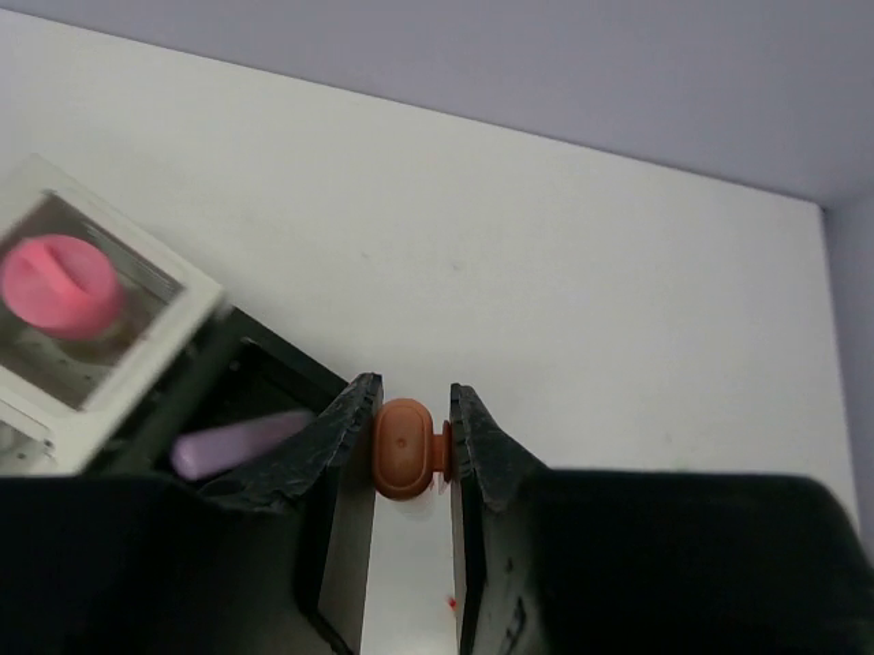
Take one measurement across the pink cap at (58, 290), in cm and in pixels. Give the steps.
Actual span ≈ 4.2 cm
Opposite edges: (34, 327), (89, 245)
Span in pixels = √((89 − 34)² + (327 − 245)²) = 99 px
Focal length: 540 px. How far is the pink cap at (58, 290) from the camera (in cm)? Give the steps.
Depth = focal length × actual span / span in pixels = 540 × 4.2 / 99 = 22.9 cm
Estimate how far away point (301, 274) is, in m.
0.419
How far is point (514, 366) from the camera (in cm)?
47.9
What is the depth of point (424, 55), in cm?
42.2
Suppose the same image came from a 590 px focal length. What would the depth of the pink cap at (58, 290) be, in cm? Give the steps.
Depth = focal length × actual span / span in pixels = 590 × 4.2 / 99 = 25.0 cm
